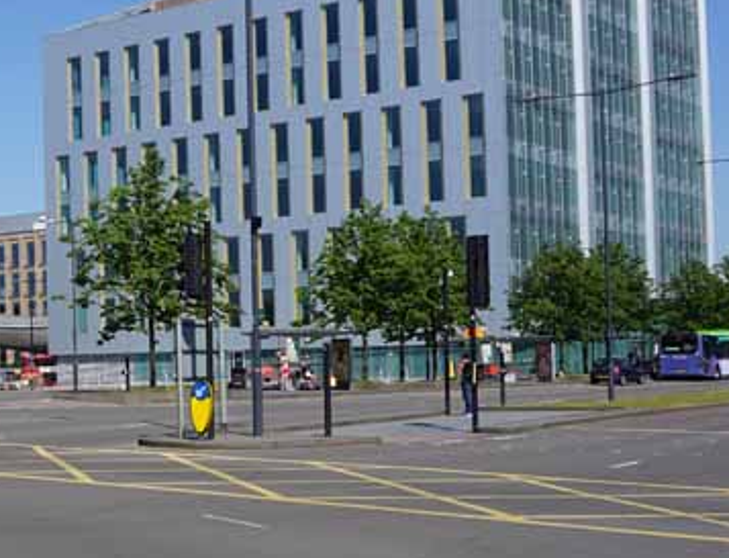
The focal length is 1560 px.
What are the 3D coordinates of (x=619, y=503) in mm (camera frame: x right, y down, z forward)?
(2919, 2578, 18245)

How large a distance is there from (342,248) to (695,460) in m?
49.8

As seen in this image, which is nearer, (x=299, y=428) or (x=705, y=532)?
(x=705, y=532)

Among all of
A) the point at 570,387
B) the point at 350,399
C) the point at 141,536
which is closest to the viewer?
the point at 141,536

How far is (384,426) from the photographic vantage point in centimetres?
3597

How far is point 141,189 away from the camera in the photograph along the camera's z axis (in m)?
59.0

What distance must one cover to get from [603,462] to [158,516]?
9.92 meters

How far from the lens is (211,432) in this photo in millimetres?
30219

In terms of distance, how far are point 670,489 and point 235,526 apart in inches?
261

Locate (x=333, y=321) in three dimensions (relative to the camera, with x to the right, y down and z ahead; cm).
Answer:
(-147, 204, 7448)

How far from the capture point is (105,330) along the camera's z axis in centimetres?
5927

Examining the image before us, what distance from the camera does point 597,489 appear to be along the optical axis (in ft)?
66.4

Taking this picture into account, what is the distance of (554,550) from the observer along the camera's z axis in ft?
45.9

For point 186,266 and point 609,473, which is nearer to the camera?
point 609,473

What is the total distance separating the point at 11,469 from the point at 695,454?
37.1 feet

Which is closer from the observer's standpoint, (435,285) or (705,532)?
(705,532)

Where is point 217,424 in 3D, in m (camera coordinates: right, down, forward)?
(-3.45, 3.40, 36.61)

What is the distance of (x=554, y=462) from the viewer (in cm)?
2515

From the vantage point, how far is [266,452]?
27.9m

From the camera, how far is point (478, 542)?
48.1 feet

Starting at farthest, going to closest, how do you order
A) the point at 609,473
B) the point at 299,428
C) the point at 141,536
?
the point at 299,428 → the point at 609,473 → the point at 141,536

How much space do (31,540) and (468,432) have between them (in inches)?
769

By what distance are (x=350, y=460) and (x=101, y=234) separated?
3423 cm
